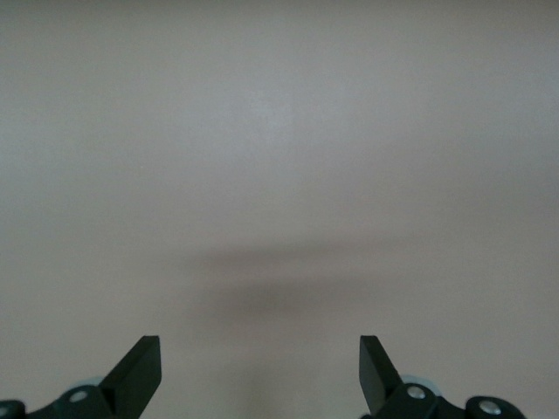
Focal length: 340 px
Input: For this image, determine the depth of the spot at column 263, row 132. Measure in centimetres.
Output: About 58.3 centimetres
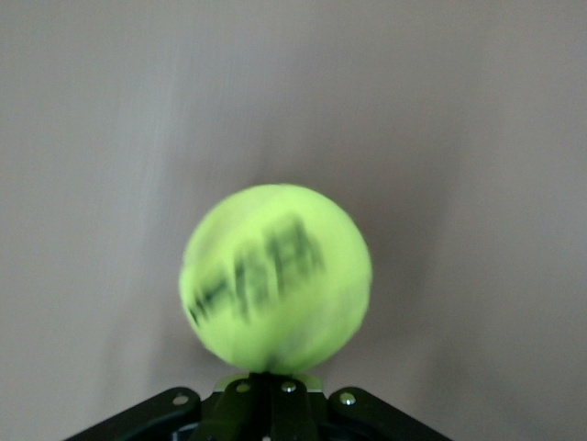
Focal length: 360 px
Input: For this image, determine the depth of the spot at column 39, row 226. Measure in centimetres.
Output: About 14.6 centimetres
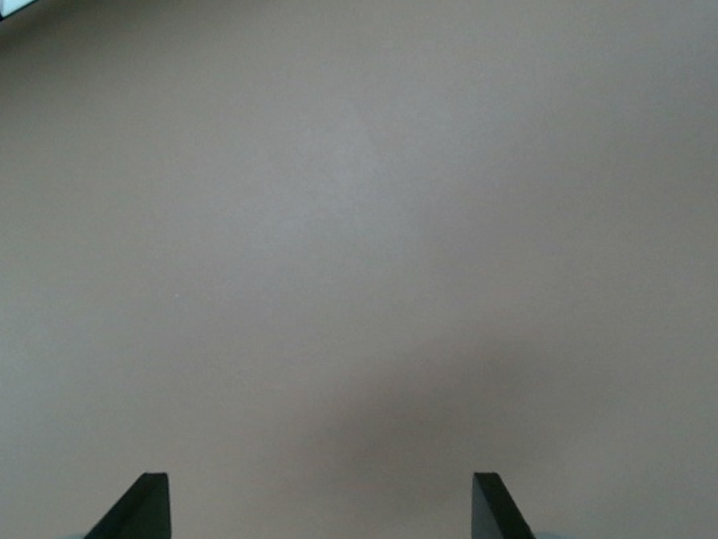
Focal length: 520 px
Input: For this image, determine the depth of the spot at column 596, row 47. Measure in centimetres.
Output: About 53.7 centimetres
